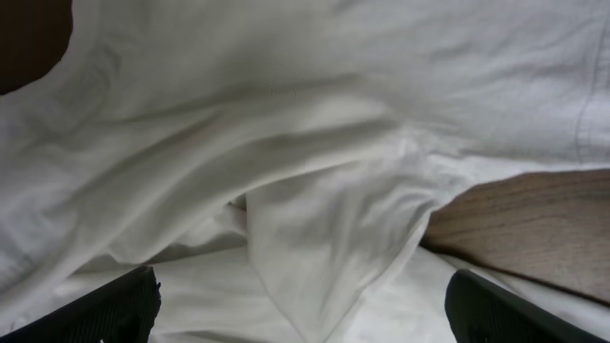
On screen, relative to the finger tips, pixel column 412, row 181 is higher.
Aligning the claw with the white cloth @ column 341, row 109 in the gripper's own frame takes 2.5 centimetres to the right and 2.4 centimetres up.
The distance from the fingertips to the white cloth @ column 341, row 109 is 13.3 centimetres.
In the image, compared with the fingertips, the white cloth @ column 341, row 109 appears higher.
